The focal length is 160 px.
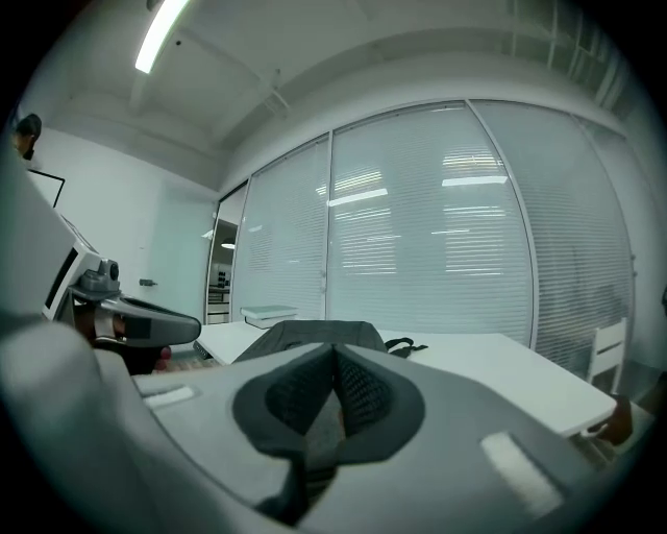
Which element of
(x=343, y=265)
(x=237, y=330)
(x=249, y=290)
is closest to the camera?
(x=237, y=330)

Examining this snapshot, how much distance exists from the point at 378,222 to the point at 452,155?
0.611 metres

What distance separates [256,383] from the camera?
2.04 inches

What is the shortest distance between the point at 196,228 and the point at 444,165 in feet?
9.310

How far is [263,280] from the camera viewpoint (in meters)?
1.229

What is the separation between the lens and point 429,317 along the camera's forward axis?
65.2cm

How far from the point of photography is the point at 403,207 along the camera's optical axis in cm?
77.9

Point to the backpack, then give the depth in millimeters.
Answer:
(314, 335), 423 millimeters

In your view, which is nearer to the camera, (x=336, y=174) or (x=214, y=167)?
(x=336, y=174)

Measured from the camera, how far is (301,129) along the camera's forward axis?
133.2cm

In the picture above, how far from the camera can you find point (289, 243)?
1141 millimetres

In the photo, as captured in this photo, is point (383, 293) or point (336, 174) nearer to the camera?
point (383, 293)

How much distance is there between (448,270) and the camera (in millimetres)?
641

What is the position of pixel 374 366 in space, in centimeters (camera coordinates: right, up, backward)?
(2.1, -5.2, -7.2)

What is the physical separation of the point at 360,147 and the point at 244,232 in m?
1.337

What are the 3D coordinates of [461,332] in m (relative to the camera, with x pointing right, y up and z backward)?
(0.574, -0.299, -0.570)

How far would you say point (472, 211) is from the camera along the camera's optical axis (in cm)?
60.5

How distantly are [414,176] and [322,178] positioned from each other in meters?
0.645
